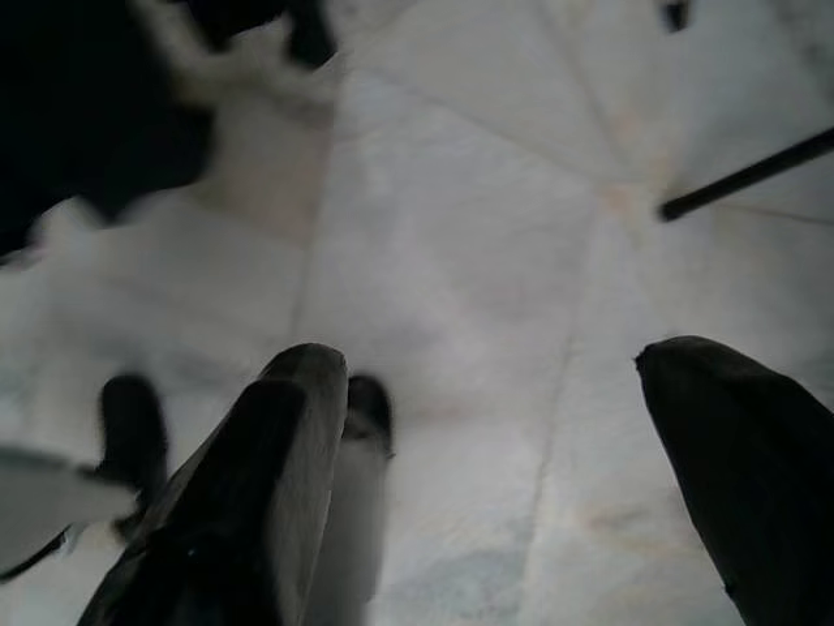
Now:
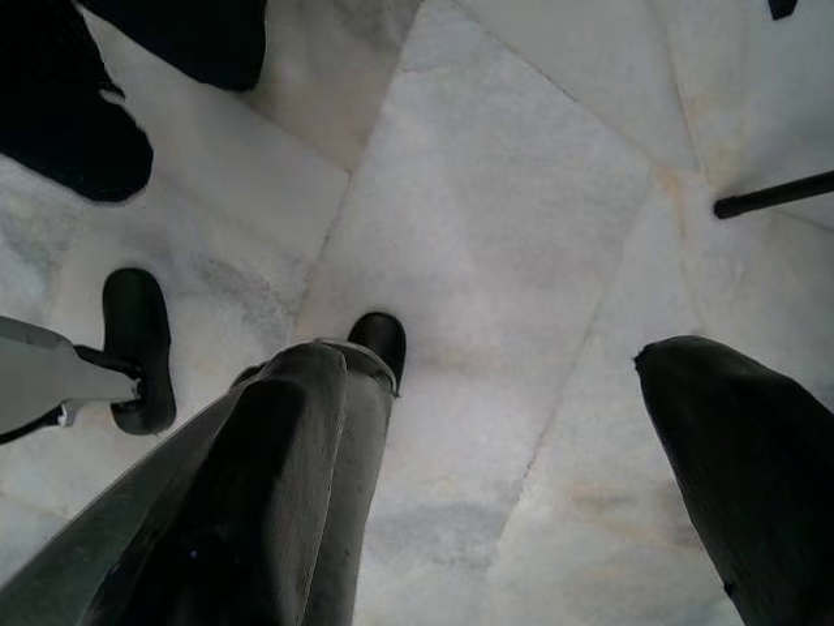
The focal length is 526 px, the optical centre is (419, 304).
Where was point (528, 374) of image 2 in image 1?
[517, 408]
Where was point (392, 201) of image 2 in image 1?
[352, 266]
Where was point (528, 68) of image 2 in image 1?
[457, 117]
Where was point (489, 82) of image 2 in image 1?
[423, 137]
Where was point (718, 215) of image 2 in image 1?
[665, 219]
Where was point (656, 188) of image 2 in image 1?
[601, 206]
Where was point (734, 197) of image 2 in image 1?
[675, 200]
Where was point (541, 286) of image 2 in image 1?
[512, 319]
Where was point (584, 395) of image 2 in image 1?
[576, 417]
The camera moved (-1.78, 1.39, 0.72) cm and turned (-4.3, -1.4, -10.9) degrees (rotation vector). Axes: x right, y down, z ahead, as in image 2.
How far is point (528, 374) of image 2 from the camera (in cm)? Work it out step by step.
Same point in image 1: (517, 408)
Lens distortion: small
With the camera's turn undone = (517, 408) rotated by (4.3, 1.4, 10.9) degrees = (511, 386)
Disparity in x = 511 - 528 = -17 px
Pixels from centre = 511 - 419 = 92 px
Depth = (focal length * move right - pixels from centre * move ahead) / disparity = (526 * (-1.78) - 92 * 0.72) / (-17) = (-936.28 - 66.24) / (-17) = -1002.52 / (-17) = 59.0 cm
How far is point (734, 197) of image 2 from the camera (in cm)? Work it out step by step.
Same point in image 1: (675, 200)
Lens distortion: small
With the camera's turn undone = (675, 200) rotated by (4.3, 1.4, 10.9) degrees = (714, 210)
Disparity in x = 714 - 734 = -20 px
Pixels from centre = 714 - 419 = 295 px
Depth = (focal length * move right - pixels from centre * move ahead) / disparity = (526 * (-1.78) - 295 * 0.72) / (-20) = (-936.28 - 212.4) / (-20) = -1148.68 / (-20) = 57.4 cm
